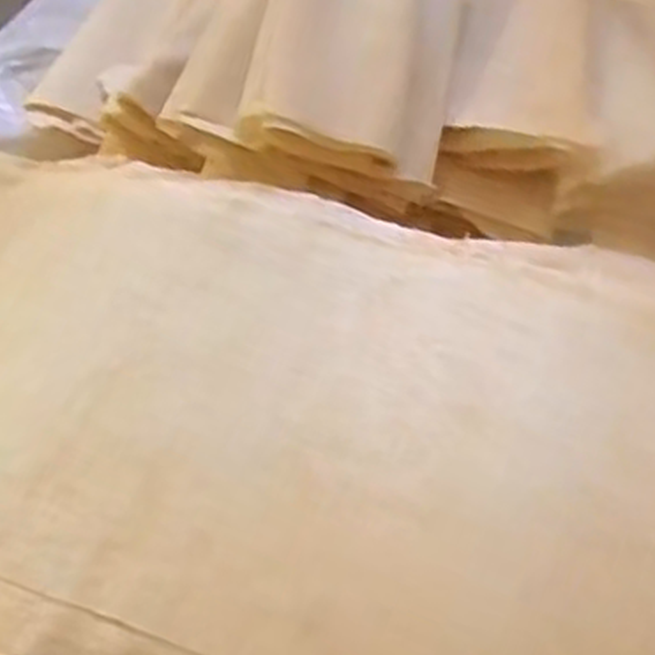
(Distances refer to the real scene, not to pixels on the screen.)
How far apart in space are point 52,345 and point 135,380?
0.175 ft

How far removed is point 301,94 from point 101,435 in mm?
250

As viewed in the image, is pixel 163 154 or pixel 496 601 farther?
pixel 163 154

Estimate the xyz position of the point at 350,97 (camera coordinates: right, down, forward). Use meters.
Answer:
(0.015, -0.144, 0.626)

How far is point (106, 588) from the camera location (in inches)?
16.92

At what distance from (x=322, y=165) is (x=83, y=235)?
0.492 feet

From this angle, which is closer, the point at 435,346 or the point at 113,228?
the point at 435,346

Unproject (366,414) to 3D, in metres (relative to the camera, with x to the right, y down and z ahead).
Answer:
(0.019, 0.041, 0.477)

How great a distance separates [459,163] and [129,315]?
0.255 m

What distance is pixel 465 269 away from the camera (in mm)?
548

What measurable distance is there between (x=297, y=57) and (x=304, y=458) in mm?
281

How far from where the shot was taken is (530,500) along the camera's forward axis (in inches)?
17.54

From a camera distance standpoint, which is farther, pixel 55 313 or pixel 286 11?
pixel 286 11

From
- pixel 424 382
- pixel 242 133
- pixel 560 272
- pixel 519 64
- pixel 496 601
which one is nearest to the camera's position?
pixel 496 601

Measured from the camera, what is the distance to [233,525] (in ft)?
1.451

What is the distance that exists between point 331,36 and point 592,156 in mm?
188

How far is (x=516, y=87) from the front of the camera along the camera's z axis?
69.7 cm

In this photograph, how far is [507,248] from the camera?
0.576 metres

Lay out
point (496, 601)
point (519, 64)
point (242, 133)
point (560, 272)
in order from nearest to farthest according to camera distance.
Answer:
1. point (496, 601)
2. point (560, 272)
3. point (242, 133)
4. point (519, 64)

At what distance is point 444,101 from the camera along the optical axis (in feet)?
2.175

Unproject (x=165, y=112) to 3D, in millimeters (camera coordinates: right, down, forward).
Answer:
(-103, -139, 658)

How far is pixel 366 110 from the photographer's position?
629 millimetres

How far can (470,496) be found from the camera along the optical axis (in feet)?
1.473
